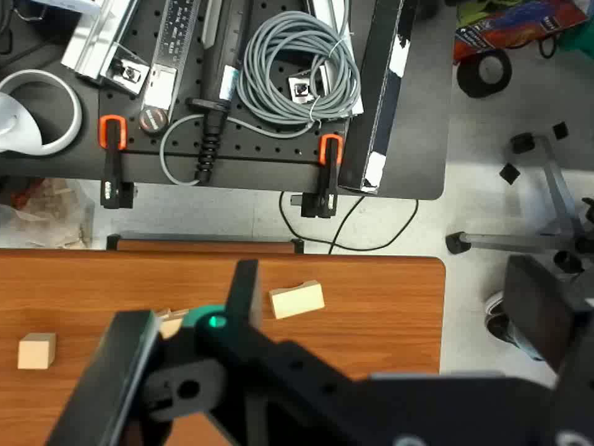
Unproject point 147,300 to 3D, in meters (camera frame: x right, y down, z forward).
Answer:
(-0.175, 0.091, 0.537)

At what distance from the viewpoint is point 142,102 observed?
548 mm

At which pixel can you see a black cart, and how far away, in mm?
[394,168], 608 mm

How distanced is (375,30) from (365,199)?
78.7 cm

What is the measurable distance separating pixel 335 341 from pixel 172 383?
0.493 meters

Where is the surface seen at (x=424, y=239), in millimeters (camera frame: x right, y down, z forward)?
(387, 50, 1373)

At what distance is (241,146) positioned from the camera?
567 mm

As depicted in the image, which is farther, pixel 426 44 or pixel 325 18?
pixel 426 44

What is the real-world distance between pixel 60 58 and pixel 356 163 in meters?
0.369

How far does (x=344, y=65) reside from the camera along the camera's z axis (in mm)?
501

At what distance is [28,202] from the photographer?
3.743 feet

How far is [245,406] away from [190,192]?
122.2 cm

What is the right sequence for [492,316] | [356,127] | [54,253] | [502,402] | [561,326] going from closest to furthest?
[502,402] < [561,326] < [54,253] < [356,127] < [492,316]

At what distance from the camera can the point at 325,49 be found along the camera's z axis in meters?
0.516

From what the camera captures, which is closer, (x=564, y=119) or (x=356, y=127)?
(x=356, y=127)

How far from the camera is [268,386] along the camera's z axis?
0.087m

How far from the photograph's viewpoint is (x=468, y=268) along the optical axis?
55.63 inches

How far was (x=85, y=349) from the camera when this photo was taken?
0.529m
